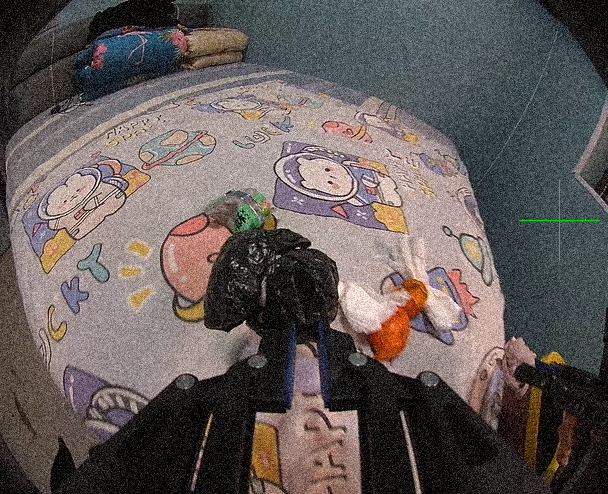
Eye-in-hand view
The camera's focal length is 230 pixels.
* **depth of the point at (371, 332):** 23.3 cm
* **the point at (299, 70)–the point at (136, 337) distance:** 187.3 cm
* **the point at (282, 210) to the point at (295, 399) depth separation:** 16.1 cm
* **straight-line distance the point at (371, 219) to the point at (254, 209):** 20.6 cm
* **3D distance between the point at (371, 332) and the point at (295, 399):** 10.5 cm
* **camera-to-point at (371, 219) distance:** 38.8 cm
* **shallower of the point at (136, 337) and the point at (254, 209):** The point at (136, 337)
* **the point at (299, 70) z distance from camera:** 132.2 cm
